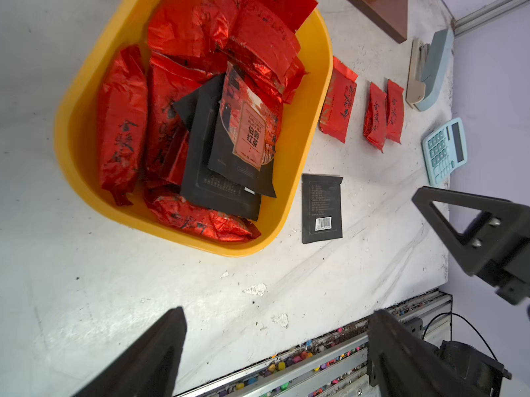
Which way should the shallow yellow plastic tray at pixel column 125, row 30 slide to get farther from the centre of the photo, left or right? left
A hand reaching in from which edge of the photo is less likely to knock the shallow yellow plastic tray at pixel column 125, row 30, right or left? right
